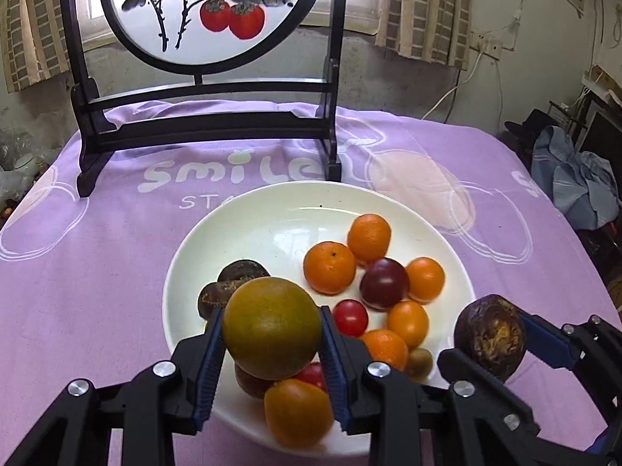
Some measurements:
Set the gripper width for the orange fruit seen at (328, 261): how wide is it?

Approx. 4.3 centimeters

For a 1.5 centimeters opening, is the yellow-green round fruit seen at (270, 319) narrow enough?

No

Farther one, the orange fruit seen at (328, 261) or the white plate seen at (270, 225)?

The white plate

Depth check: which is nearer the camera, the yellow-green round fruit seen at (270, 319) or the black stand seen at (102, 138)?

The yellow-green round fruit

